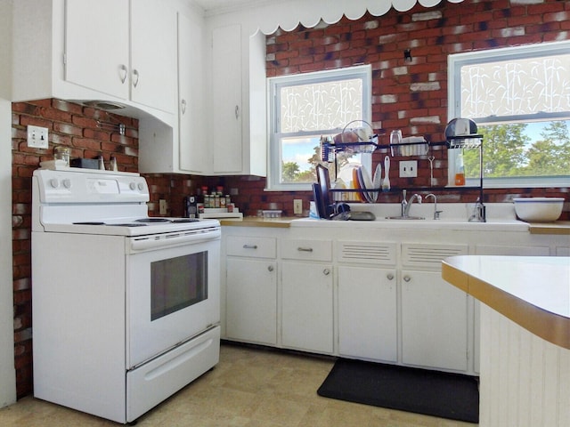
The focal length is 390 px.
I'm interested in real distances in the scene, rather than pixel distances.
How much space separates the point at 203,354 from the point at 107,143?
1.46m

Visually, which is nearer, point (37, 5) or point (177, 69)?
point (37, 5)

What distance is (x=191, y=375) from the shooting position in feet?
7.11

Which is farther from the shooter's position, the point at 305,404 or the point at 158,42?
the point at 158,42

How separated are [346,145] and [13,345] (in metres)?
2.31

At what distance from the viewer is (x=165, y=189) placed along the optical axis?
119 inches

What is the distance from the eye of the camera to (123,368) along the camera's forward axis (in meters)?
1.76

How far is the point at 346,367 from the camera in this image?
2.39 meters

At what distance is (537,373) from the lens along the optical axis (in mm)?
841

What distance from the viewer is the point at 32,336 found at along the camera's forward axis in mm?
2049

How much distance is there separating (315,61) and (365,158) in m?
0.90

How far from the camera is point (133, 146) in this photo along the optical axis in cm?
273

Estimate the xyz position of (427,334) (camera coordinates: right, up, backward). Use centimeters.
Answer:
(83, -70, -226)

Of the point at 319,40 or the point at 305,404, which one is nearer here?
the point at 305,404

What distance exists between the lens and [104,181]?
230 cm

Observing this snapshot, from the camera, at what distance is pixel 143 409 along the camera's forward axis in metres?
1.84

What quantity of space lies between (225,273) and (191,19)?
1.90 m

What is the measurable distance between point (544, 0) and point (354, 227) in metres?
1.97

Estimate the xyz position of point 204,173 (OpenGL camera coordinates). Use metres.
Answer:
(-0.63, 0.31, -3.06)

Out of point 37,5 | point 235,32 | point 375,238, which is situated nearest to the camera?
point 37,5

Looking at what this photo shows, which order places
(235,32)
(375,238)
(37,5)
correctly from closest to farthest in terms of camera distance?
(37,5)
(375,238)
(235,32)

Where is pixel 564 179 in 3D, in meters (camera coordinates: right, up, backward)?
(1.85, 0.23, -2.58)

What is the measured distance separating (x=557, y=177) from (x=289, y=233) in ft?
5.98
